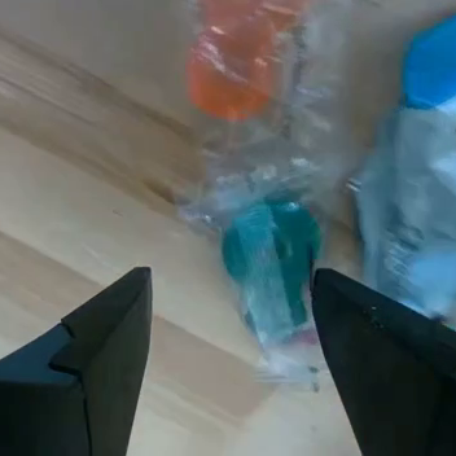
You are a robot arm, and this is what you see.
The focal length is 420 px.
Input: How much must you move, and which ways, to put your fingers on the blue-and-white bar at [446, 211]? Answer in millimeters. Leave out the unit. Use signs: + is left and up and forward.
Output: -42, +25, -10
